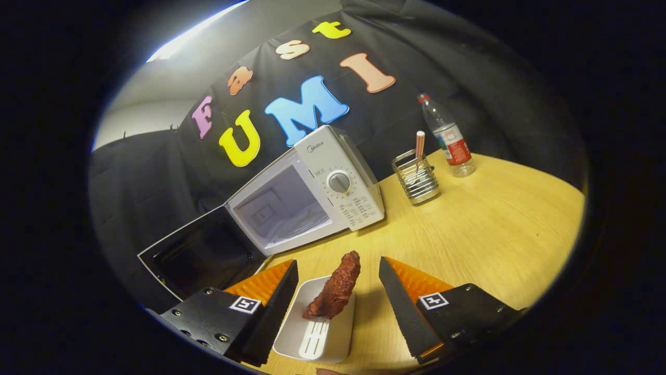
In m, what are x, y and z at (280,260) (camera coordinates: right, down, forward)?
(-0.158, 0.206, 0.410)

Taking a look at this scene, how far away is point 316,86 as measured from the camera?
648 mm

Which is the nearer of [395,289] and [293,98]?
[395,289]

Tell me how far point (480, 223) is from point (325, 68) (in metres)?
0.91

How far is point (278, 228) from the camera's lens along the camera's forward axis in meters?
0.49

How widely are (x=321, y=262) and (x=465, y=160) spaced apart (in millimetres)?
386

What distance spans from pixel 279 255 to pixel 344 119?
2.147 feet

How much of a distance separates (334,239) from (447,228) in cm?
24.7

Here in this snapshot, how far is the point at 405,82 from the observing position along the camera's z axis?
56.5 cm

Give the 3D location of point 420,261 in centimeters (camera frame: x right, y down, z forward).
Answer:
(10.7, 10.1, 19.1)

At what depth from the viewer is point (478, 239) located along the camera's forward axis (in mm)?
156

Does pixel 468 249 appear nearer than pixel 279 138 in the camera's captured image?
Yes

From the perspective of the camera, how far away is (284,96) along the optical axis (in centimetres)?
68.9

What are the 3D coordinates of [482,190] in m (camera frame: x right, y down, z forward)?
(0.260, -0.008, 0.228)

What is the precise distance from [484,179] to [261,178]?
487 millimetres

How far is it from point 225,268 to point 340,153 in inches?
16.43

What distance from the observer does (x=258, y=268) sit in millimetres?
400

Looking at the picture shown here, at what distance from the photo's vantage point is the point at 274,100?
0.70m

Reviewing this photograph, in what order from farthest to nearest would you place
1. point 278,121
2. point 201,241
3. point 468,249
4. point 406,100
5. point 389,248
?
point 278,121
point 406,100
point 201,241
point 389,248
point 468,249

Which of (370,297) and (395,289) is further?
(370,297)

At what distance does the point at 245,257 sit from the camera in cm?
40.0

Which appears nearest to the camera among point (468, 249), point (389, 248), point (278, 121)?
point (468, 249)

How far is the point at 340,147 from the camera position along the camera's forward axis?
11.43 inches
